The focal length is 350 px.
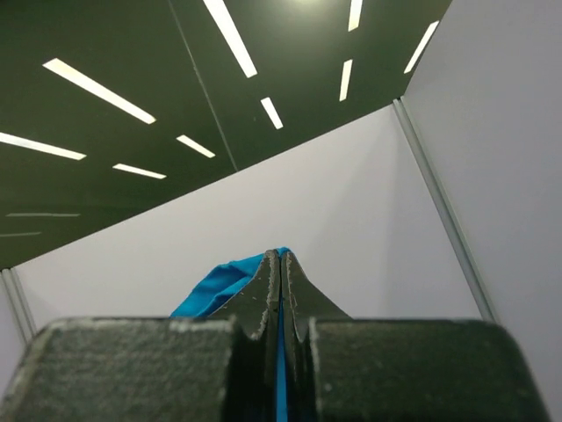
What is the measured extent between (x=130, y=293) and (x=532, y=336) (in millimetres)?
954

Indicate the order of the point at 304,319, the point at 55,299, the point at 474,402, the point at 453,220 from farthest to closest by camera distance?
the point at 55,299, the point at 453,220, the point at 304,319, the point at 474,402

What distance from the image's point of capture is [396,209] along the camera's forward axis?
0.871 meters

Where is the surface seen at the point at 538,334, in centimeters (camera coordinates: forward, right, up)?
(66.5, 49.8, -23.4)

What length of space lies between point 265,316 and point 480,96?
695 mm

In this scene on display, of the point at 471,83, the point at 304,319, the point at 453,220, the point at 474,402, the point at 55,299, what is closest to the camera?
the point at 474,402

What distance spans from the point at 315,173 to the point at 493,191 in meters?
0.403

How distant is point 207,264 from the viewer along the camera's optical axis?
2.995 ft

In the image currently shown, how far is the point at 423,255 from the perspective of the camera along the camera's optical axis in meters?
0.865

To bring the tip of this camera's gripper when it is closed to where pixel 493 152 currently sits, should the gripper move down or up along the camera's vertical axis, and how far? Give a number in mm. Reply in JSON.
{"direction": "up", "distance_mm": 135}

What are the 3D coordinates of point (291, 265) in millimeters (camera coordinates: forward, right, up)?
(127, 3, -19)

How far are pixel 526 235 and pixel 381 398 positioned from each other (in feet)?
2.377

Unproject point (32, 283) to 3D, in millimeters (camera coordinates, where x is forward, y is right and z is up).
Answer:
(978, -724, -198)

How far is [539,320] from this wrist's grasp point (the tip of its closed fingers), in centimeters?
72.4

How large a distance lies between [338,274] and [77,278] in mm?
722

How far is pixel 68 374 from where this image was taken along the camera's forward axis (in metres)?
0.031

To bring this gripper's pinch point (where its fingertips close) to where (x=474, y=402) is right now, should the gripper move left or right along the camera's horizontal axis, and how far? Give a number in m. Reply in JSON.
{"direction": "right", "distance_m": 0.018}

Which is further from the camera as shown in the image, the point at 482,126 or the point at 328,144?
the point at 328,144

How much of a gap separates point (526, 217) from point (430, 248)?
0.282 metres

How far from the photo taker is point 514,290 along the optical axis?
0.703 meters

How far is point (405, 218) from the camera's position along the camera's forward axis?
86.9 cm

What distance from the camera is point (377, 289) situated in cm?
87.7

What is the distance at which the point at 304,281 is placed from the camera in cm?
10.8

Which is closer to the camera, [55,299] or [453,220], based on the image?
[453,220]

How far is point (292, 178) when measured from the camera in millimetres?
898

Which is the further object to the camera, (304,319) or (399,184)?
(399,184)

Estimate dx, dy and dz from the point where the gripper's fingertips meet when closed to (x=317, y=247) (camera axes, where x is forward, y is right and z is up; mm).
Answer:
(743, 87, -65)
